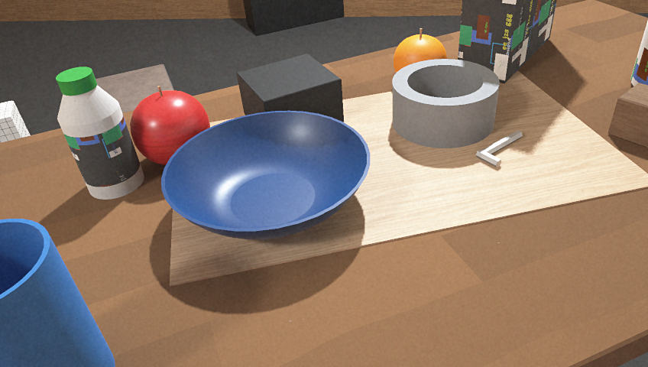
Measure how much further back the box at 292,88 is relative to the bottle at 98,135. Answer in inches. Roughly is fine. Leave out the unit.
3
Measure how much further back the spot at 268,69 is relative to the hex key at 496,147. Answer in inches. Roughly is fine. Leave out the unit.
3
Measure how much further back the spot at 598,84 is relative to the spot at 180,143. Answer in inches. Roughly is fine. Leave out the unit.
4
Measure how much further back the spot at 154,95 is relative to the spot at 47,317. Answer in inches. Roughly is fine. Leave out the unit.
9
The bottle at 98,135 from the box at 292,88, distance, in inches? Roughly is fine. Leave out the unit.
8
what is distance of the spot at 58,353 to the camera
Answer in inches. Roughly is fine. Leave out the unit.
11
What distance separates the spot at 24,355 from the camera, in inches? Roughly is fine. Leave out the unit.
11
